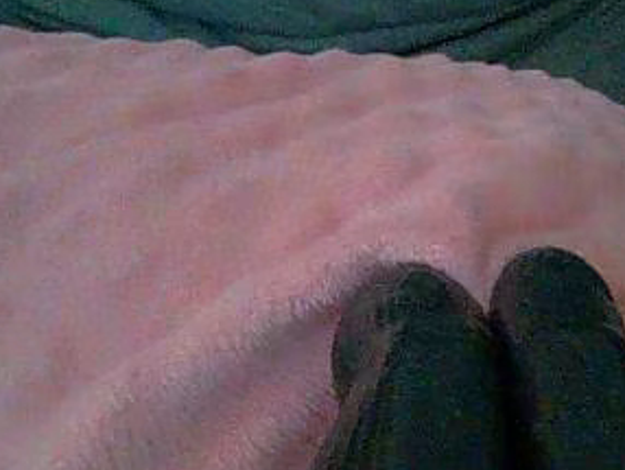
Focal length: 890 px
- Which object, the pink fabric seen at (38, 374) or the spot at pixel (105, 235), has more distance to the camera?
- the spot at pixel (105, 235)
